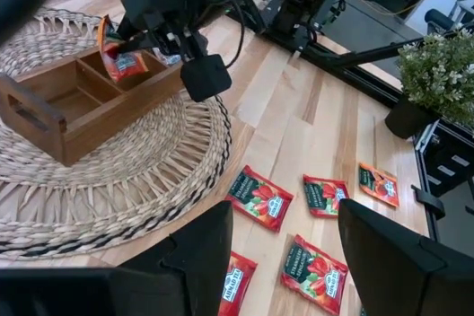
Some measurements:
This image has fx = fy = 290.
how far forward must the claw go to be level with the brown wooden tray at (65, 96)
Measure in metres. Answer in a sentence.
The forward offset of the brown wooden tray at (65, 96) from the gripper's fingertips along the tool axis is 0.23 metres.
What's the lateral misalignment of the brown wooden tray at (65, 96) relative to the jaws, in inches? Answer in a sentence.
The off-center distance of the brown wooden tray at (65, 96) from the gripper centerline is 9 inches left.
